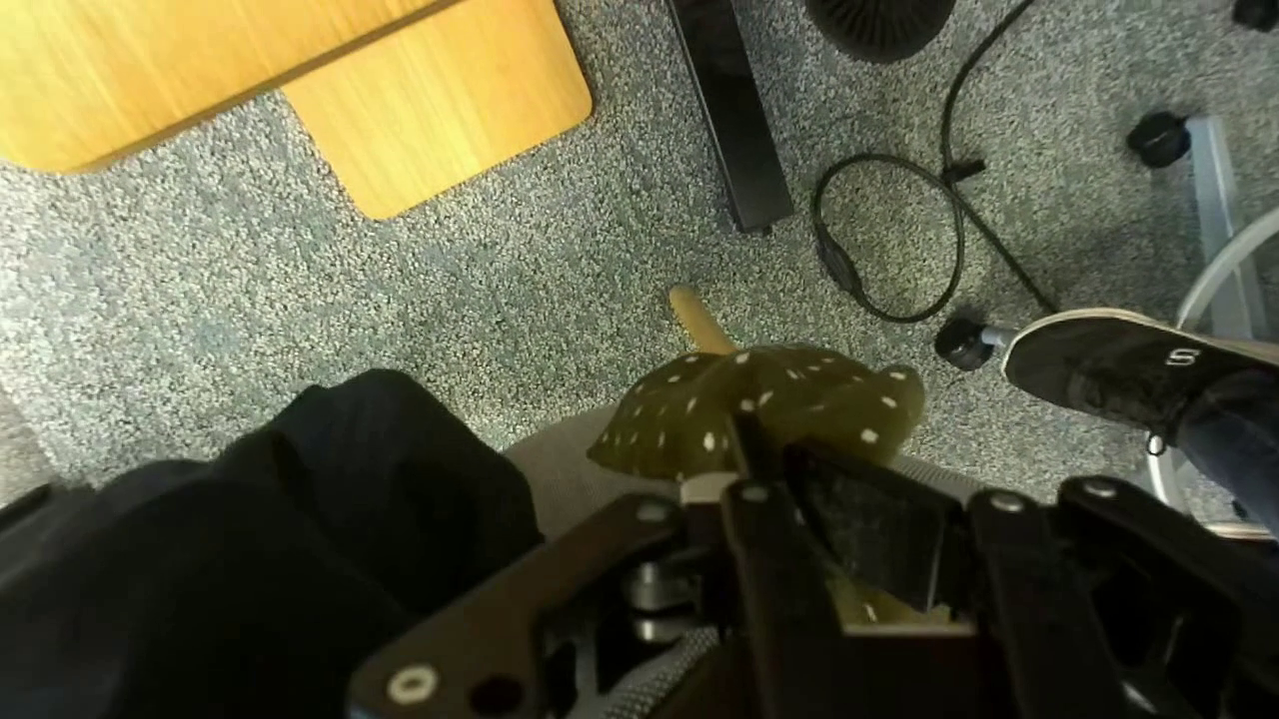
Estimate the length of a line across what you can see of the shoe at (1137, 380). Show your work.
True size ≈ 12.2 cm
Opposite edges: (1127, 424), (1152, 320)
Size in pixels = √((1152 - 1127)² + (424 - 320)²) = 107 px
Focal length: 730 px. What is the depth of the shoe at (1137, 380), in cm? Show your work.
Depth = focal length · true size / size in pixels = 730 · 12.2 / 107 = 83.2 cm
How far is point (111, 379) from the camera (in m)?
0.870
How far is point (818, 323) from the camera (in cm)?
101.5
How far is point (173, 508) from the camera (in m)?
0.125
